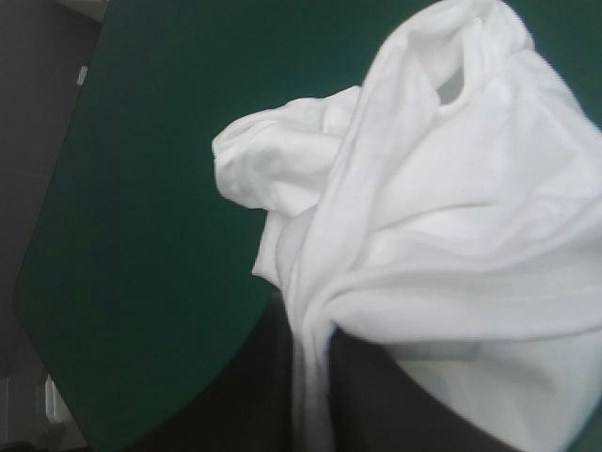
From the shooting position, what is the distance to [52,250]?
608mm

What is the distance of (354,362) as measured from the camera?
84 millimetres

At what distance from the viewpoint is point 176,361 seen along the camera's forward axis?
414 millimetres

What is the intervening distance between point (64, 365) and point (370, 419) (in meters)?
0.567

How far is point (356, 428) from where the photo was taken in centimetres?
6.5

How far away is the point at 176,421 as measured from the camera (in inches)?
2.68

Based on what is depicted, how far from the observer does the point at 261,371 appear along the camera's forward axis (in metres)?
0.082

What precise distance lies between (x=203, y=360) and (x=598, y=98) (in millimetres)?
333

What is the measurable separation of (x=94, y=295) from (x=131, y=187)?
12.7cm

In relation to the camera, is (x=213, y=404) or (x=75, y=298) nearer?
(x=213, y=404)

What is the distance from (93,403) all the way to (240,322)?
232 mm

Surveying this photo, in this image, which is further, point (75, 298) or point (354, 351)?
point (75, 298)

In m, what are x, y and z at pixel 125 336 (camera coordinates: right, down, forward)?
(-0.173, 0.131, 0.464)

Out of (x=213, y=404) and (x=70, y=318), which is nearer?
(x=213, y=404)

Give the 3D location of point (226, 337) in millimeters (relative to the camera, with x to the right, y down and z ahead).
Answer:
(-59, 107, 375)

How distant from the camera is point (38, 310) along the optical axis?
1.982 feet

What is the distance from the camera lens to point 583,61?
24.4cm

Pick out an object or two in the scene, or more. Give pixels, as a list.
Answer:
- T-shirt (442, 217)
